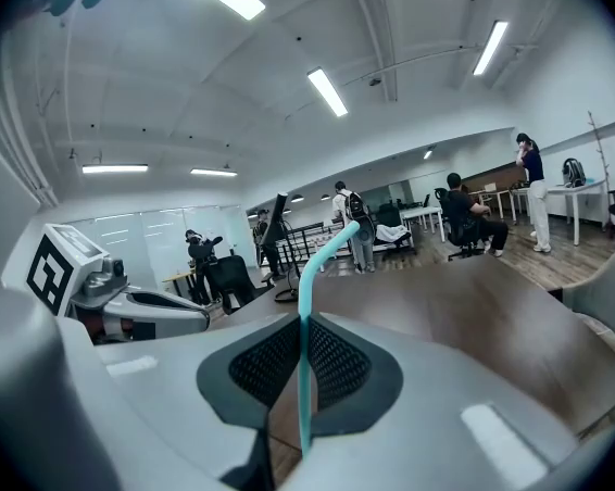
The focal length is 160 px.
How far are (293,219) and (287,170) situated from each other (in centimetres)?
190.4

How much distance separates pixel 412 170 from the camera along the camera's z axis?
418.1cm

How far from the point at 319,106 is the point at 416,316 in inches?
161.37

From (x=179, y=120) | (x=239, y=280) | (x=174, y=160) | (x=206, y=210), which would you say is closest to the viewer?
(x=239, y=280)

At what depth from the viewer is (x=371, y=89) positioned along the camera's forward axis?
2341mm

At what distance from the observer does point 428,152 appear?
12.379 ft

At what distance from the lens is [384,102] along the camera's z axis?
2.63m

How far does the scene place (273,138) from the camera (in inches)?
151.05

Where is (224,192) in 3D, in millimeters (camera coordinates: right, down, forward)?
(-2658, -1654, 4768)

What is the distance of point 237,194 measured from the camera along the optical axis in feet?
16.93

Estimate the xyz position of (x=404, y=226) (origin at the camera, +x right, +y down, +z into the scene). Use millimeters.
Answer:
(1940, -361, 2982)

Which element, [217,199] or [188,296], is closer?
[188,296]

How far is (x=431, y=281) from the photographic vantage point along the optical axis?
1.738 feet

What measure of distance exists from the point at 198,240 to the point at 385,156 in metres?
4.21

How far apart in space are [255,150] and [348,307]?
4.97 metres

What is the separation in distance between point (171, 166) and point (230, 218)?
2329 mm

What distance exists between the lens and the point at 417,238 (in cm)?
353.6

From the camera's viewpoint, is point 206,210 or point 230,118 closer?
point 230,118

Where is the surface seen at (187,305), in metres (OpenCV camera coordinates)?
(-0.126, 0.065, 0.147)

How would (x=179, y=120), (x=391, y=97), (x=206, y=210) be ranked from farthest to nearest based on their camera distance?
(x=206, y=210) → (x=391, y=97) → (x=179, y=120)

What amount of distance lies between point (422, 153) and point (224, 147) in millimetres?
5640

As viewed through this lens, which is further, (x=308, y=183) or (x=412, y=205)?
(x=412, y=205)

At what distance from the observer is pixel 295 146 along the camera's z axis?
3859 mm
